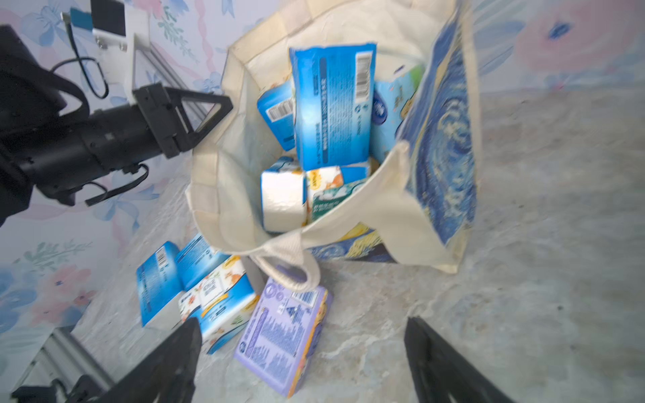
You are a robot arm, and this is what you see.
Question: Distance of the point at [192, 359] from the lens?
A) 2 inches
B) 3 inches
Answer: B)

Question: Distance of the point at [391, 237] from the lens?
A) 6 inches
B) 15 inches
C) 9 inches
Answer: C)

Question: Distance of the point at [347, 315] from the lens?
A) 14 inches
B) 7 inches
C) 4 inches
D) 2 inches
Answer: A)

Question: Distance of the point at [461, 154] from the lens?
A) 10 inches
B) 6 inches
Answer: A)

